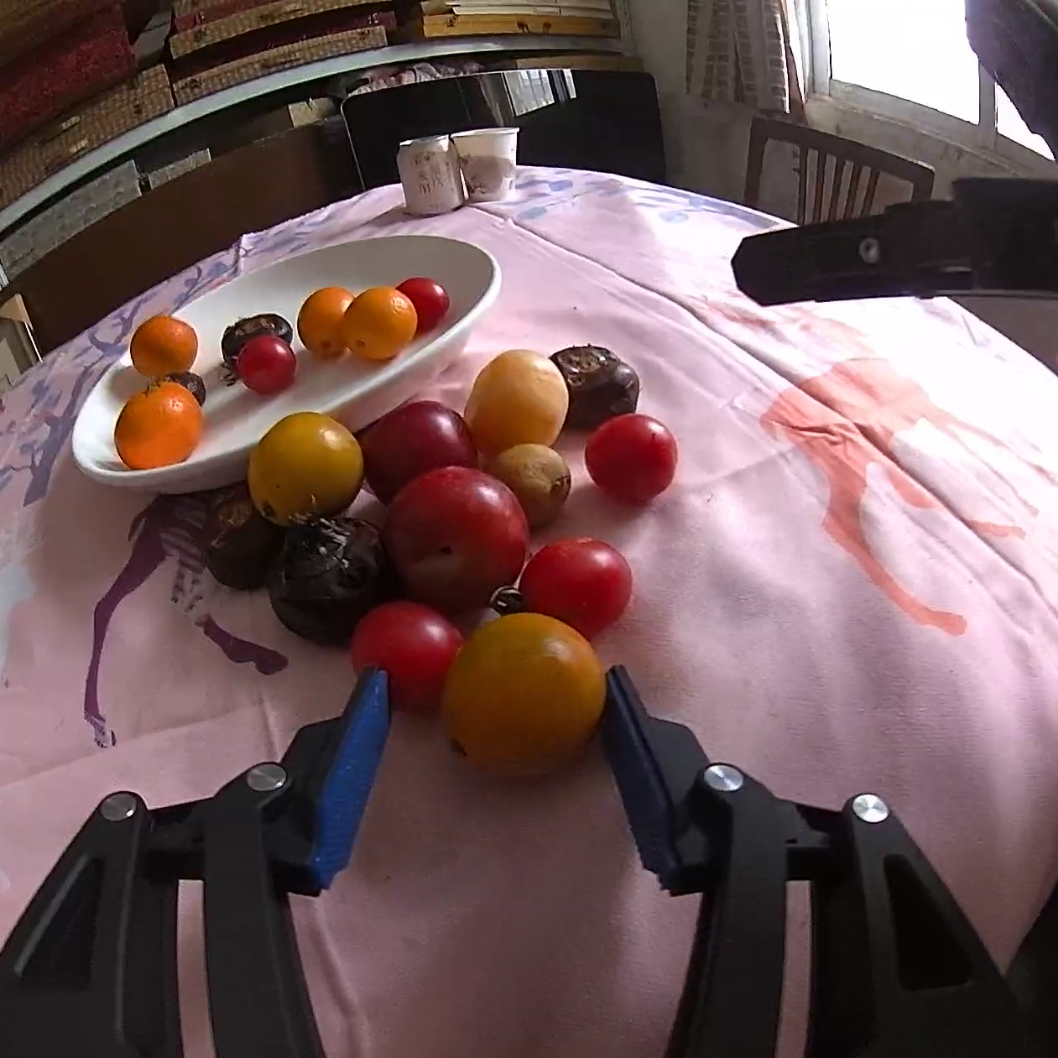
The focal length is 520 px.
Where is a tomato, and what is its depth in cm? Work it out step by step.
Pixel: (628, 452)
Opposite edges: (595, 430), (670, 483)
Apparent size = √((670 − 595)² + (483 − 430)²) = 92 px
Real size ≈ 3.0 cm
Distance = focal length × real size ÷ apparent size = 520 × 3.0 ÷ 92 = 17.0 cm
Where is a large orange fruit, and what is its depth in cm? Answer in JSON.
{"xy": [158, 429], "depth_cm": 19.0}
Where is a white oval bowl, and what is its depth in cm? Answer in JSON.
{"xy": [367, 267], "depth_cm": 31.5}
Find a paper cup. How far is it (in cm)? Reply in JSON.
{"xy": [484, 149], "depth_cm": 42.4}
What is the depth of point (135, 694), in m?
0.145
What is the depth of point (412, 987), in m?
0.085
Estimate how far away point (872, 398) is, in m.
0.194
